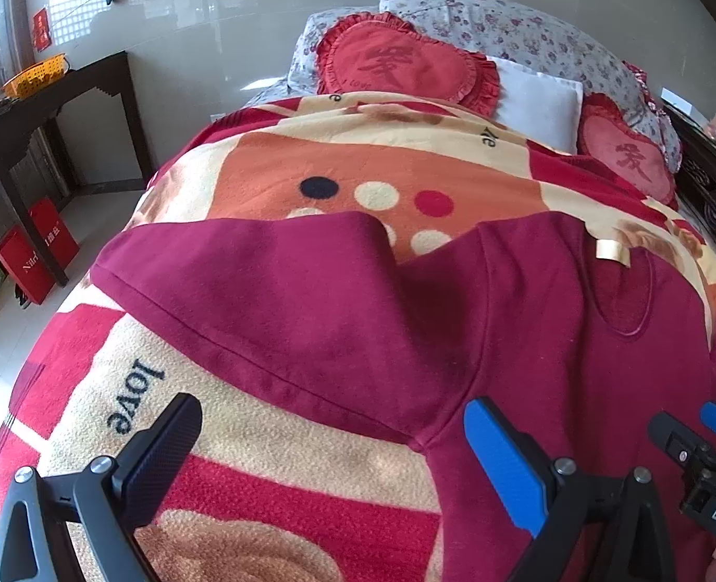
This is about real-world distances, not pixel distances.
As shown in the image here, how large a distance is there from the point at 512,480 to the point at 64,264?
1.553m

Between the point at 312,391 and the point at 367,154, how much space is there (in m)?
0.240

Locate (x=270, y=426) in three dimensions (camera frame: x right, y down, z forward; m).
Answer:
(-0.050, 0.079, 0.169)

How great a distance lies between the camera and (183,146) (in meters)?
1.295

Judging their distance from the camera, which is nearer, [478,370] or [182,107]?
[478,370]

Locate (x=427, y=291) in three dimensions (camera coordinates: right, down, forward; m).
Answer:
(0.049, 0.000, 0.224)

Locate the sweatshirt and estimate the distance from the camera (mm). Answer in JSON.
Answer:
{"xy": [579, 366], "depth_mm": 188}

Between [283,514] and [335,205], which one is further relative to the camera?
[335,205]

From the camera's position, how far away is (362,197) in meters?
0.272

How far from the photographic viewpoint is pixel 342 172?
0.947 feet

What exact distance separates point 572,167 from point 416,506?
0.438 meters

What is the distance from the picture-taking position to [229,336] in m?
0.187

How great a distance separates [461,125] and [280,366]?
34.6cm

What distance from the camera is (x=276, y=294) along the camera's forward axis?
209mm

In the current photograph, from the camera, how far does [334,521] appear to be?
0.458 feet

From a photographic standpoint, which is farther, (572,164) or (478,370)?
(572,164)

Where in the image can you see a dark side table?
(32, 104)

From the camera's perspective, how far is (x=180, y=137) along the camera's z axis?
1.257m

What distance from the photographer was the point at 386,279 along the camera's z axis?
0.601 feet
